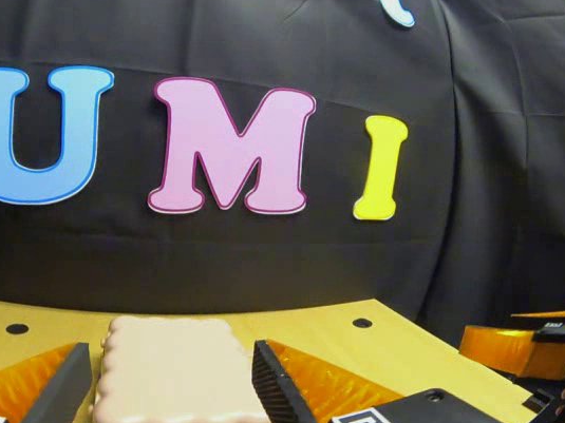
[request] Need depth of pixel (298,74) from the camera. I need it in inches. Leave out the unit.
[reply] 30.4
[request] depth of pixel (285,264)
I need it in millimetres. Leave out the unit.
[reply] 874
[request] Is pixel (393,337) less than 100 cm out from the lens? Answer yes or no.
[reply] yes
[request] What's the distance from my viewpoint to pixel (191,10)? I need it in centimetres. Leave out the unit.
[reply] 62.7
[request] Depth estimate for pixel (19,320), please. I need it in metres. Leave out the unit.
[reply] 0.606
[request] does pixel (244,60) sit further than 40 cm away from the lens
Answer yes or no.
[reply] yes
